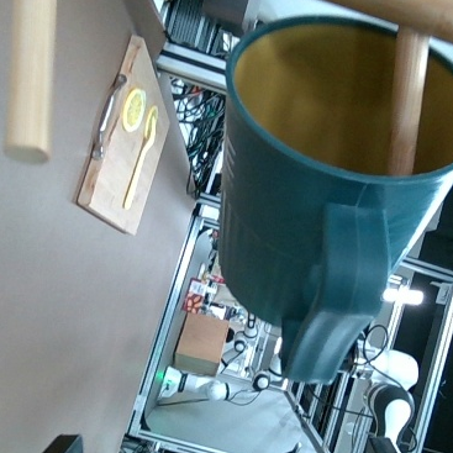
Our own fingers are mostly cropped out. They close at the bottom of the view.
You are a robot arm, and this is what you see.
Operator: Give the end-effector-frame move to the cup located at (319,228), all three parts. [inches] Round it.
Robot: Right: 1in, up: 3in and back: 1in
